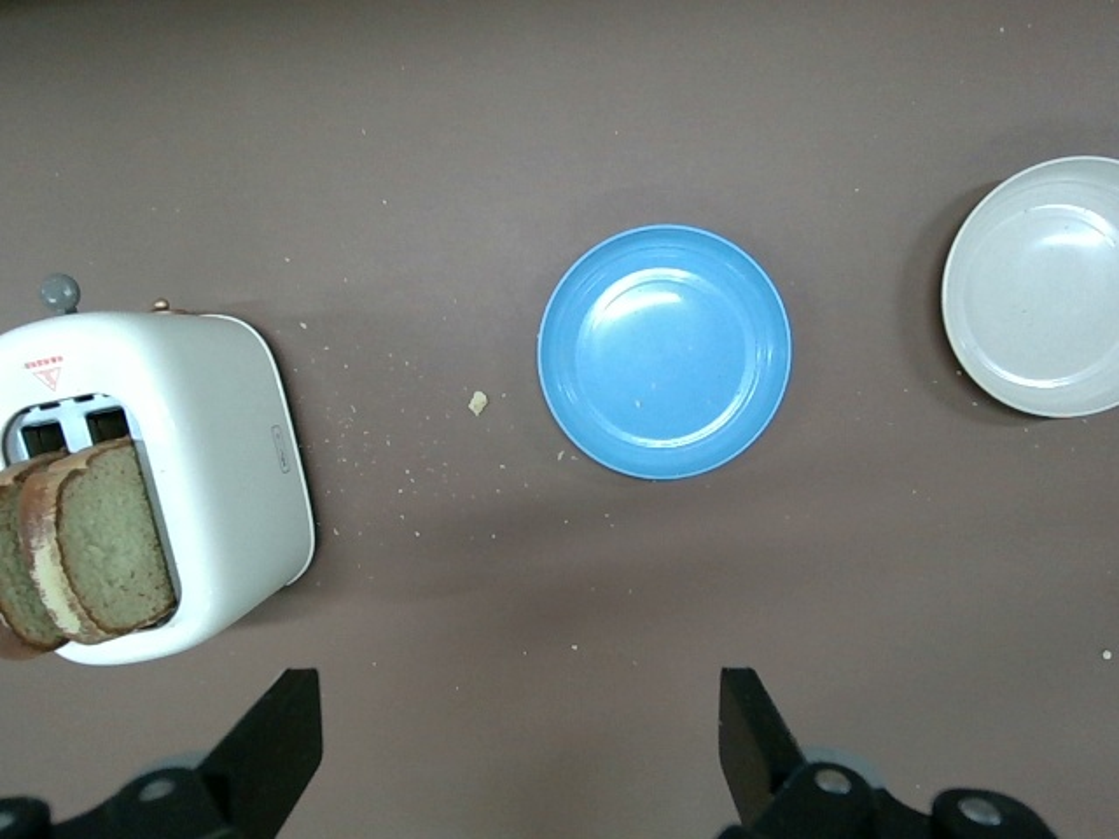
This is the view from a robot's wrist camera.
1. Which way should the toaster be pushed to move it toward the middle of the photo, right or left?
Right
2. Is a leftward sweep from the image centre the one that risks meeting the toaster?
Yes
